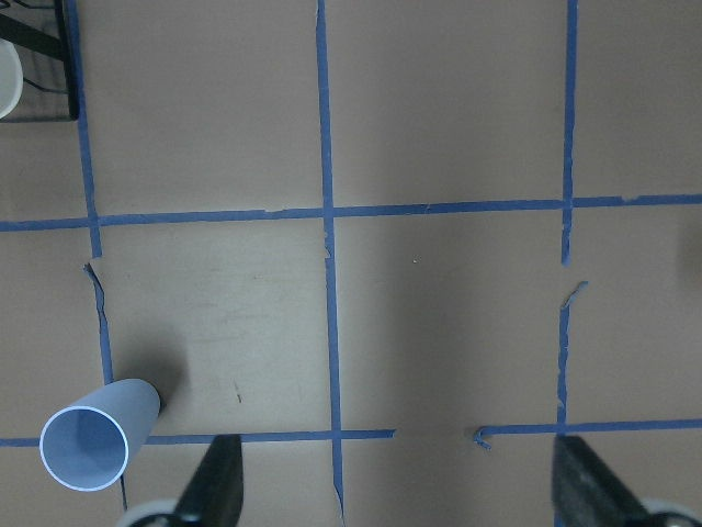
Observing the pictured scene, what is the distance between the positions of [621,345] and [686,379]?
0.266 feet

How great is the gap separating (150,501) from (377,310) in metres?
0.33

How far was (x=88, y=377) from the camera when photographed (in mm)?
545

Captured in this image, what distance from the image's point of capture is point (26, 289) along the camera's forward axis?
53.2cm

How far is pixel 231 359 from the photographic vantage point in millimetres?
540

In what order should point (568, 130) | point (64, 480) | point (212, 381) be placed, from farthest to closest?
point (212, 381) → point (568, 130) → point (64, 480)

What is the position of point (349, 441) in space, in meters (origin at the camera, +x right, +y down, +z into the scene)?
(-0.007, 0.195, 0.551)

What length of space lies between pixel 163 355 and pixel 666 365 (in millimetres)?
533

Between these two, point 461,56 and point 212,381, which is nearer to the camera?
point 461,56

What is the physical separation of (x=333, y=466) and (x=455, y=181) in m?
0.33

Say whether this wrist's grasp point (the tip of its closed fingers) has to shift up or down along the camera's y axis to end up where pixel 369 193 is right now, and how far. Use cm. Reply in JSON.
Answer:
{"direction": "up", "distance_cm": 12.8}

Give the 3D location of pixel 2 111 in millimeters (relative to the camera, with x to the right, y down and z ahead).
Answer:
(-309, -132, 442)

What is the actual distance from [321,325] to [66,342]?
10.77 inches

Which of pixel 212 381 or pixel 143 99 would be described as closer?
pixel 143 99

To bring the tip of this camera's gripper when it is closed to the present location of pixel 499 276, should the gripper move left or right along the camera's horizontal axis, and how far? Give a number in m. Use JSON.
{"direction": "right", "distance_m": 0.137}

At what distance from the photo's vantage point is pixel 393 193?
0.51m

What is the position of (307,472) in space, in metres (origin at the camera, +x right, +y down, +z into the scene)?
(-0.053, 0.230, 0.557)

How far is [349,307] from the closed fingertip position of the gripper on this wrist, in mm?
371

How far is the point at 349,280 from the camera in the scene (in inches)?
20.75

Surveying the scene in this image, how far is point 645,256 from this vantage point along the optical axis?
20.46 inches

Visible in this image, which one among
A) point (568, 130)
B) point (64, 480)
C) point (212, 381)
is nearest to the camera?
point (64, 480)

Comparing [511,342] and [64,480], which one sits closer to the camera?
[64,480]

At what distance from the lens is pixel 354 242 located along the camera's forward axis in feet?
1.71

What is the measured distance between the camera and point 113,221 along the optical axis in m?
0.52

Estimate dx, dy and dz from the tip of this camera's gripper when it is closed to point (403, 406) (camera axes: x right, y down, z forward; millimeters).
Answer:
(39, 96, 385)

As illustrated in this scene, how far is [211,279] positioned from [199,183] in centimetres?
9.9

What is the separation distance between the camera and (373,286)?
1.730 feet
